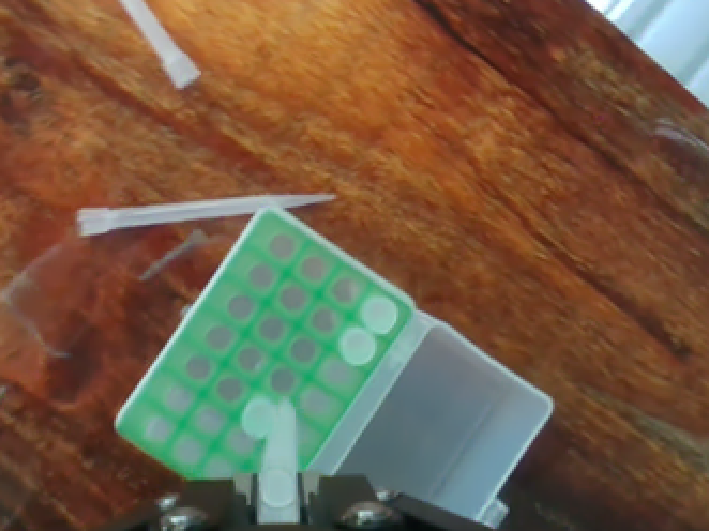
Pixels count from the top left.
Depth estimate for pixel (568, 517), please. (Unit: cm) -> 60.3cm.
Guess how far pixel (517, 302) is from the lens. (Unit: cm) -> 58.9cm.
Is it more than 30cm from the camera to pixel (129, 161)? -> Yes.
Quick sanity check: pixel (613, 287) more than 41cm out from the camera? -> Yes.
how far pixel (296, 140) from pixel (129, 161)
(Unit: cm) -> 10.0cm.
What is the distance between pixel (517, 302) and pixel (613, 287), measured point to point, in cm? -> 5.9cm.
